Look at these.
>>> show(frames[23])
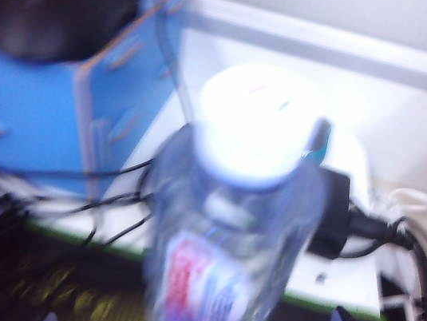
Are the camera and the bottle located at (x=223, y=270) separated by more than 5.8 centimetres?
yes
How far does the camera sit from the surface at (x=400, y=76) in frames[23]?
37.2 centimetres or so.
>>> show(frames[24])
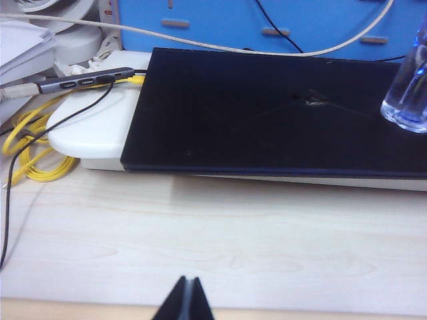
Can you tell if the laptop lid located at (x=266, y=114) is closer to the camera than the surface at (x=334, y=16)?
yes
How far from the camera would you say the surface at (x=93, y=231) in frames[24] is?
It's 26.1 centimetres away.
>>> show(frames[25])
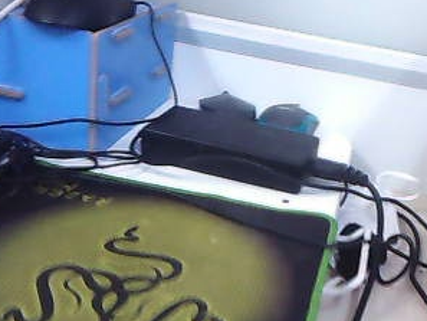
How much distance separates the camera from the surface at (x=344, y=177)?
It's 58.8 centimetres away.
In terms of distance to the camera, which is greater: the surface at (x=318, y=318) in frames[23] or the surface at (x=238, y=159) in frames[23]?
The surface at (x=318, y=318) in frames[23] is the farther one.
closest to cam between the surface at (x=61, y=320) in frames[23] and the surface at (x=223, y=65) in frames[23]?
The surface at (x=61, y=320) in frames[23] sits closer.
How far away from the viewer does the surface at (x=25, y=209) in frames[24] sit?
I'd say 27.4 centimetres.
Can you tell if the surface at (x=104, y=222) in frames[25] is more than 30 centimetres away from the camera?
yes
